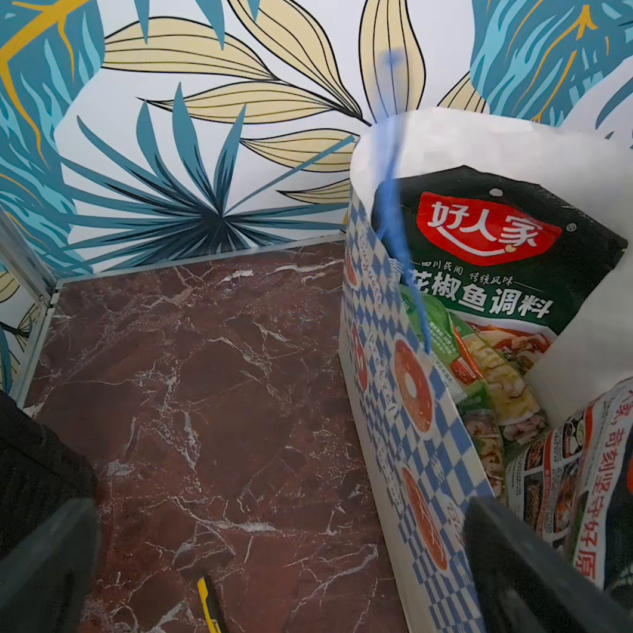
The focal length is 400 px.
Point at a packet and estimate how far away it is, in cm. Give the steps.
Position in the image: (512, 257)
Edges: (412, 176), (577, 310)
Size in the image = sqrt((577 - 412)^2 + (310 - 176)^2) = 213 px
True size ≈ 17.6 cm
Distance = focal length * true size / size in the image = 400 * 17.6 / 213 = 33.1 cm
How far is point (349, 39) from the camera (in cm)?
46.8
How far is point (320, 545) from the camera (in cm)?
38.3
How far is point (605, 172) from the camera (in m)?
0.282
